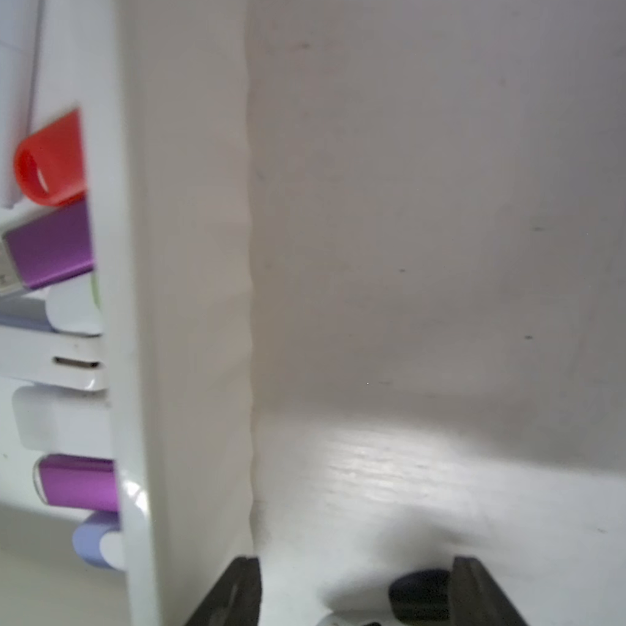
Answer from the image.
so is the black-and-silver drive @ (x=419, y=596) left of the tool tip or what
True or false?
false

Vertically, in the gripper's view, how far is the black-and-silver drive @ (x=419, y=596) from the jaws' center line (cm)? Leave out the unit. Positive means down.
3.5

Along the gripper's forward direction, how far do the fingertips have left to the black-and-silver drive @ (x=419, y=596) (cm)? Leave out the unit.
2.1

